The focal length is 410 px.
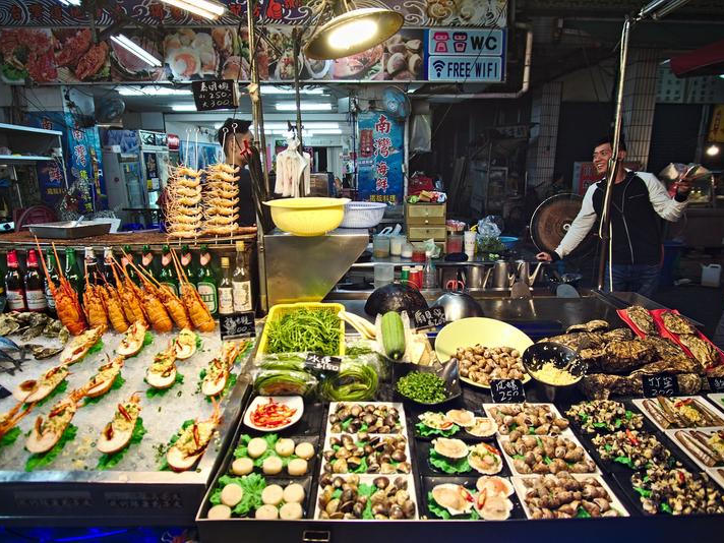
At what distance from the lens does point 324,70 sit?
6766 mm

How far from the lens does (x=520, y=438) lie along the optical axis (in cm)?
169

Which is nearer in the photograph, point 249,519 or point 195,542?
point 249,519

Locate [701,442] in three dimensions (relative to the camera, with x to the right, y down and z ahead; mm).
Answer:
(1366, 690, 1628)

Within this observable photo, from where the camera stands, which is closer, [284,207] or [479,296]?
[284,207]

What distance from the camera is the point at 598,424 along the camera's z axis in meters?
1.75

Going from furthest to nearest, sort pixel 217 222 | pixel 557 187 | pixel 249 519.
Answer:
1. pixel 557 187
2. pixel 217 222
3. pixel 249 519

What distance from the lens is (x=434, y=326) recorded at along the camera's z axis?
95.1 inches

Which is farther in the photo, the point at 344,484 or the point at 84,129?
the point at 84,129

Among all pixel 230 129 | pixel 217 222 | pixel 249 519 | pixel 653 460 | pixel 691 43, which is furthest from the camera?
pixel 691 43

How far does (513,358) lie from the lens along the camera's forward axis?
7.11 feet

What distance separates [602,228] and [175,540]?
2838 millimetres

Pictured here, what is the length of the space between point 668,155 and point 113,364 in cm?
1216

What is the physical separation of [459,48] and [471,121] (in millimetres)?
8447

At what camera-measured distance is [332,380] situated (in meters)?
1.94

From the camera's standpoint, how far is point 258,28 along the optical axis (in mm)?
5840

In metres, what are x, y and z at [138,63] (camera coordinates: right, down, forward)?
(-3.58, -3.34, 6.71)

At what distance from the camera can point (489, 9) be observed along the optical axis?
6421mm

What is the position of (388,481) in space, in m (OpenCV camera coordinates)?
(0.10, 0.76, 1.50)

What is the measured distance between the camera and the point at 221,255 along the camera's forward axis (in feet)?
8.48

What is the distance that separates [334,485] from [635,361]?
1644 millimetres

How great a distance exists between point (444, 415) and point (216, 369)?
1123 mm

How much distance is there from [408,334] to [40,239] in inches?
92.7
